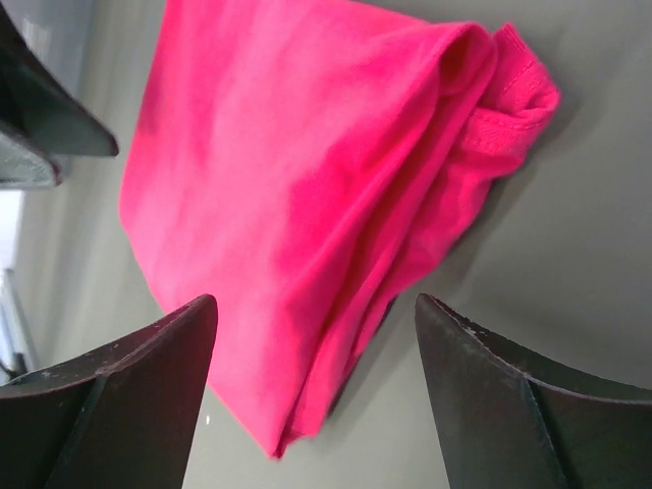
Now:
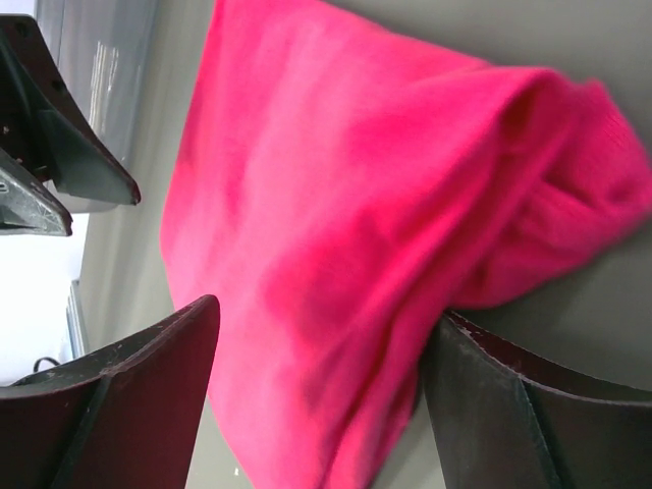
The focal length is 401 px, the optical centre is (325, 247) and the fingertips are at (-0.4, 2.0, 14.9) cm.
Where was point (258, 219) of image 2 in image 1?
[229, 171]
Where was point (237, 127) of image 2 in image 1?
[204, 88]
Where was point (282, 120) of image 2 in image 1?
[251, 81]
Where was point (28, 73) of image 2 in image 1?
out of view
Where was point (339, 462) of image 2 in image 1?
[316, 369]
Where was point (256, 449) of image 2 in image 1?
[237, 372]
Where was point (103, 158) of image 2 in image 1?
[80, 115]
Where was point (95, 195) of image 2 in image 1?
[70, 150]
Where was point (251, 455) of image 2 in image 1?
[232, 379]
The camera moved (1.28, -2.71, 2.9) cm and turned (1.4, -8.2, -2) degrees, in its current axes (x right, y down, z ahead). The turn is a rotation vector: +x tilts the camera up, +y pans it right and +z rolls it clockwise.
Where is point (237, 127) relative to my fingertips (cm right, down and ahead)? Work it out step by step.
Same point in image 1: (204, 88)
Lens distortion: small
Without the rotation = (204, 88) rotated by (-1.4, 8.2, 2) degrees = (270, 101)
Shift in x = 270 - 237 = 33 px
Pixels from centre = 270 - 325 = -55 px
Depth = (focal length * move right - pixels from centre * move ahead) / shift = (401 * 1.28 - (-55) * 2.9) / 33 = (513.28 - (-159.5)) / 33 = 672.78 / 33 = 20.4 cm
Right of the camera = (x - centre x) * depth / focal length = (237 - 325) * 20.4 / 401 = -4.5 cm
Down from the camera = (y - centre y) * depth / focal length = (127 - 247) * 20.4 / 401 = -6.1 cm
Offset = (right, down, depth) - fingertips = (-4.5, -6.1, 20.4) - (-0.4, 2.0, 14.9) = (-4.1, -8.1, 5.5) cm
Between the fingers? no
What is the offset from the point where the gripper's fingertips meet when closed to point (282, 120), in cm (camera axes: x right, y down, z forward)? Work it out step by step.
Same point in image 1: (251, 81)
Lens distortion: small
Without the rotation = (251, 81) rotated by (-1.4, 8.2, 2) degrees = (315, 93)
Shift in x = 315 - 282 = 33 px
Pixels from centre = 315 - 325 = -10 px
Depth = (focal length * move right - pixels from centre * move ahead) / shift = (401 * 1.28 - (-10) * 2.9) / 33 = (513.28 - (-29)) / 33 = 542.28 / 33 = 16.4 cm
Right of the camera = (x - centre x) * depth / focal length = (282 - 325) * 16.4 / 401 = -1.8 cm
Down from the camera = (y - centre y) * depth / focal length = (120 - 247) * 16.4 / 401 = -5.2 cm
Offset = (right, down, depth) - fingertips = (-1.8, -5.2, 16.4) - (-0.4, 2.0, 14.9) = (-1.4, -7.2, 1.5) cm
Between the fingers? no
